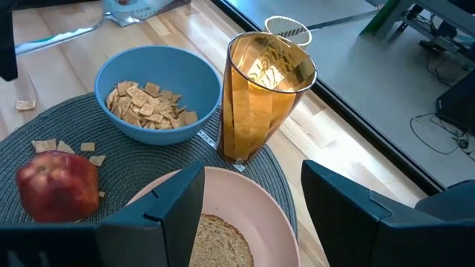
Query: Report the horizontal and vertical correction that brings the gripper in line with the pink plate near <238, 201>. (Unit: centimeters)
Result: 0.9 centimetres left and 13.0 centimetres down
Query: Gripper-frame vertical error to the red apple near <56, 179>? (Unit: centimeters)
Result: 5.2 centimetres down
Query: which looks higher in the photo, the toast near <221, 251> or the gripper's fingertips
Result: The gripper's fingertips
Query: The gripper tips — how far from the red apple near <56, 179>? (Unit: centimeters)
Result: 19.0 centimetres
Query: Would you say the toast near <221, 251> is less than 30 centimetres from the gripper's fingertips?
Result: Yes
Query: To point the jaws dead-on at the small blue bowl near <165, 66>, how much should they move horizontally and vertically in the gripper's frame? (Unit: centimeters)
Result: 11.6 centimetres left and 2.3 centimetres up
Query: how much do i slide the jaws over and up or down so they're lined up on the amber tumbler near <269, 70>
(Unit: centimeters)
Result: 2.6 centimetres right and 2.6 centimetres up
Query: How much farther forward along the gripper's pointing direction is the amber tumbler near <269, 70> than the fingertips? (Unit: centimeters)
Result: 18.2 centimetres
